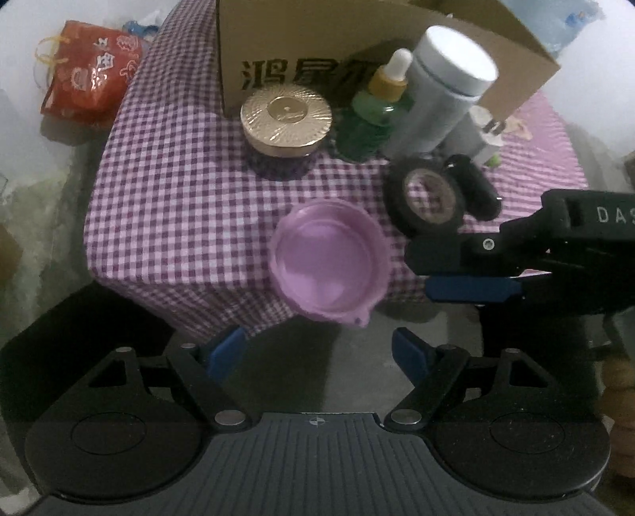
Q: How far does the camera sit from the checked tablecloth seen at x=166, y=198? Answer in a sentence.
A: The checked tablecloth seen at x=166, y=198 is at a depth of 16.6 centimetres.
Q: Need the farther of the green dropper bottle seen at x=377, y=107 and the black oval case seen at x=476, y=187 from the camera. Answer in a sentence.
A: In terms of distance to the camera, between the green dropper bottle seen at x=377, y=107 and the black oval case seen at x=476, y=187 the larger belongs to the black oval case.
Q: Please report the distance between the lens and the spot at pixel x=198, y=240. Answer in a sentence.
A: Along the camera's viewing axis, the spot at pixel x=198, y=240 is 16.4 centimetres out.
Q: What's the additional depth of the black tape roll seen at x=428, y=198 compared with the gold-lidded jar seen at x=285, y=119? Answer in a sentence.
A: The difference in camera distance, the black tape roll seen at x=428, y=198 minus the gold-lidded jar seen at x=285, y=119, is 4.3 centimetres.
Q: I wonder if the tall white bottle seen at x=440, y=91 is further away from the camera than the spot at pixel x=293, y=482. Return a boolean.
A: True
